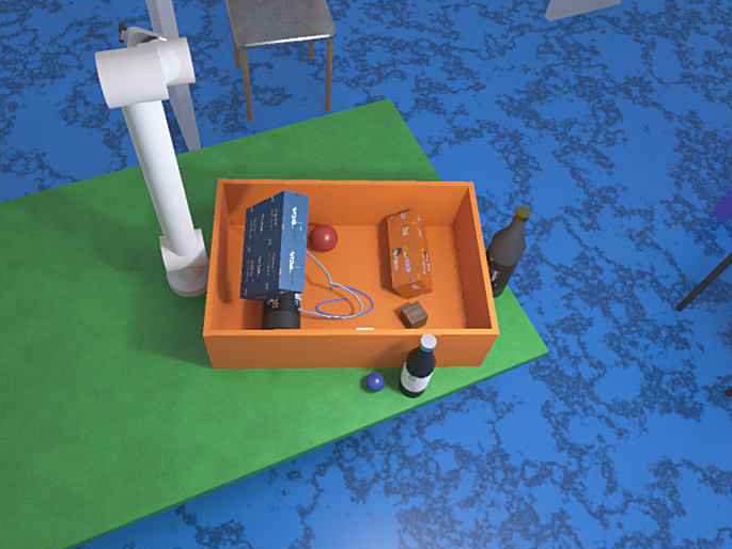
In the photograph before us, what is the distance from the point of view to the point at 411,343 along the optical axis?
4.456 ft

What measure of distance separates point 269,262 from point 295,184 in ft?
0.907

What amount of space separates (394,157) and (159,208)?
750 millimetres

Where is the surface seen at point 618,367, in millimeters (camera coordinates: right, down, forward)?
(985, 365, 2566)

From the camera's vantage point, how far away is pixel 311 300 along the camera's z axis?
1.533 m

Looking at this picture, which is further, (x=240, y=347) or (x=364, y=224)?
(x=364, y=224)

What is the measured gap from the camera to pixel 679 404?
8.227ft

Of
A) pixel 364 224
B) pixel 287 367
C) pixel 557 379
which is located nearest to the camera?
pixel 287 367

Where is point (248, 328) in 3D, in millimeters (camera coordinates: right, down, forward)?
(-270, 124, 1483)

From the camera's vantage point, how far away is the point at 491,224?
9.441 feet

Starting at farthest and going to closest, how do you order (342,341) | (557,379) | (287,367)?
(557,379) → (287,367) → (342,341)

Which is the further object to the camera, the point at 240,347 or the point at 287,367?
the point at 287,367

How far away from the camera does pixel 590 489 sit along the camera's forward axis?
2.312 m

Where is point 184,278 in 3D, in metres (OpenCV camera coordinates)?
(-0.419, 0.009, 1.483)

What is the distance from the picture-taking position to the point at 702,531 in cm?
227.1

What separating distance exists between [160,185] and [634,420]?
201.1 centimetres

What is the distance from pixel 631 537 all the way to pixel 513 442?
48.1 cm

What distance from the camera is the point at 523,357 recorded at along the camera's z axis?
4.938ft

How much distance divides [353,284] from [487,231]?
1.428 metres

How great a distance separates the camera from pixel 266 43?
8.889ft

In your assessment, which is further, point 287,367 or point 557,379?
point 557,379

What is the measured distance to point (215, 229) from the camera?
1.416 metres

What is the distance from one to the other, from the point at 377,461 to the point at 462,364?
965 millimetres
